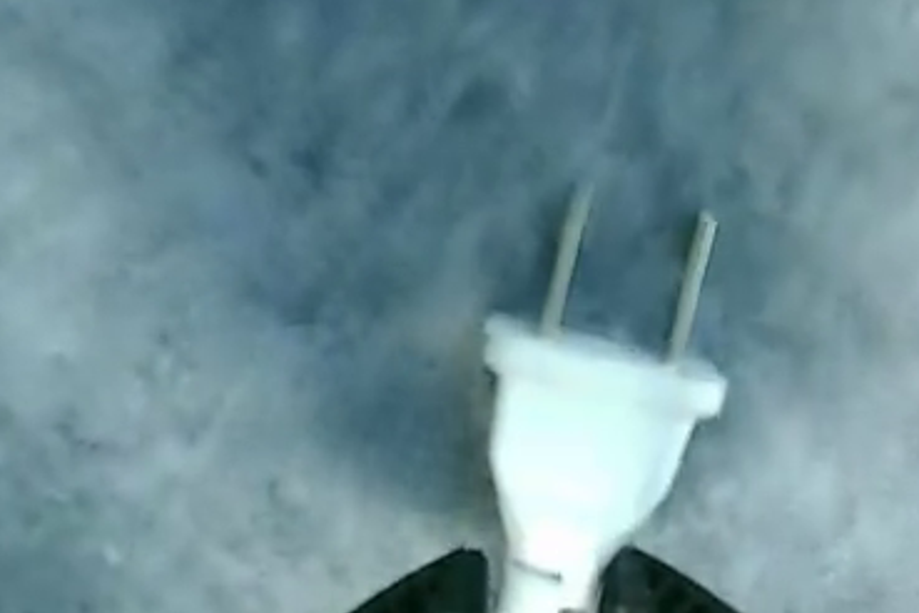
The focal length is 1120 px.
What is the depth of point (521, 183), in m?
0.13
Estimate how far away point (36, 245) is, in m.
0.13
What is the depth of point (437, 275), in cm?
13.2
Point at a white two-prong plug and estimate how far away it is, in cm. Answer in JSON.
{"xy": [596, 437], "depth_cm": 12.0}
